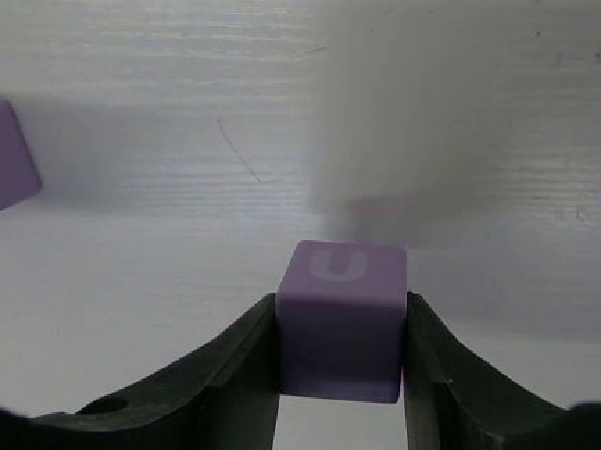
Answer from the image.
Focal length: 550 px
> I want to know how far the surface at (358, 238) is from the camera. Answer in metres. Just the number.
0.172
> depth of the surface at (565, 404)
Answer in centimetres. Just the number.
19.4
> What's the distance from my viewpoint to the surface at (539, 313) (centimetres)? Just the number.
17.4
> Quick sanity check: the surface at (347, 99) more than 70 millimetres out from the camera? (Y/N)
Y
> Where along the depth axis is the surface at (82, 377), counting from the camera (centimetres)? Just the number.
23.0
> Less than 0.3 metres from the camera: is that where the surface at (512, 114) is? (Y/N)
Y
